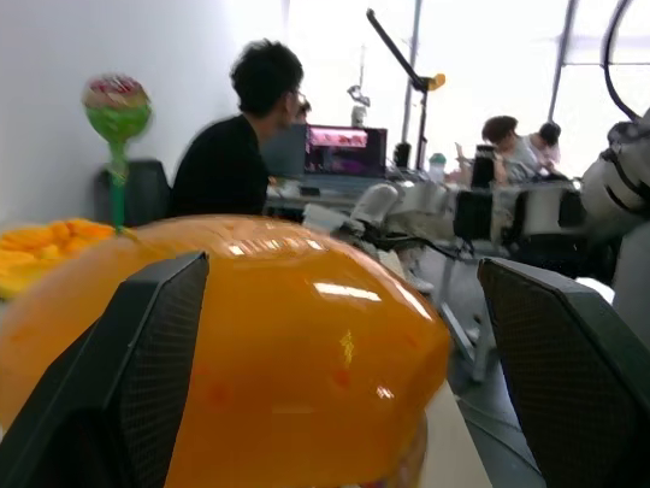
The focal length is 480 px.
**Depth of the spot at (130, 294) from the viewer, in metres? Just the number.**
0.073

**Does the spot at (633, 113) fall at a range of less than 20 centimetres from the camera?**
No

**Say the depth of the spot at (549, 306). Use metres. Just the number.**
0.078

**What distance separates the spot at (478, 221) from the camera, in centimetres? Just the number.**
44.4

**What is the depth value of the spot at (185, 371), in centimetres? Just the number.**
8.6

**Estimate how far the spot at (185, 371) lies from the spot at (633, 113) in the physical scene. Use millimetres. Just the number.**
424

